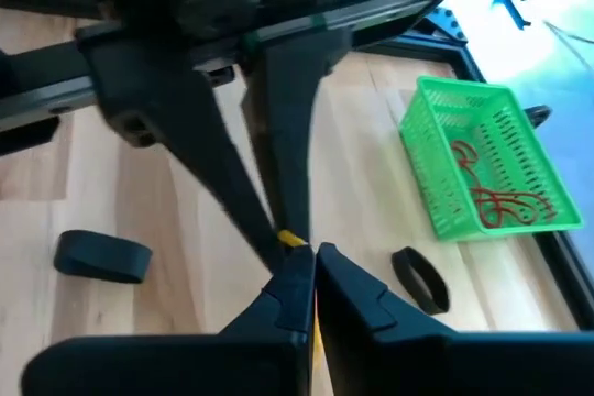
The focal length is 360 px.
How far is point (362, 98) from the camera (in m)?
0.369
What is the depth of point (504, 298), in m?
0.303
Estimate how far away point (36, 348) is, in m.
0.198
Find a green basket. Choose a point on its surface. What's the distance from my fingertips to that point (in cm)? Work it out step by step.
Where the fingertips would meet: pixel (318, 259), depth ≈ 10.9 cm
Green basket: pixel (461, 110), depth ≈ 36.2 cm
Forward = object depth - fingertip depth = 36.2 - 10.9 = 25.3 cm
Right of the fingertips ≈ 17.0 cm
Down from the fingertips ≈ -10.8 cm
Straight-line distance = sqrt(forward^2 + right^2 + down^2) = sqrt(25.3^2 + 17.0^2 + (-10.8)^2) = 32.3 cm
